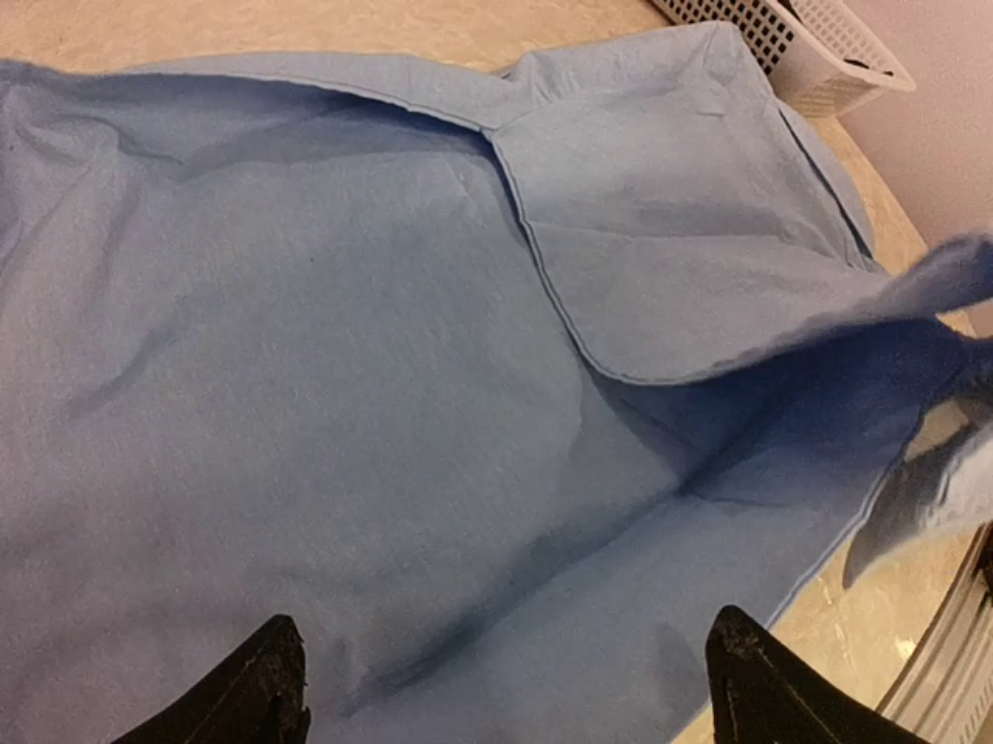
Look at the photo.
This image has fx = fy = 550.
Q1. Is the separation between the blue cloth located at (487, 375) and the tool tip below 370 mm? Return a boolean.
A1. true

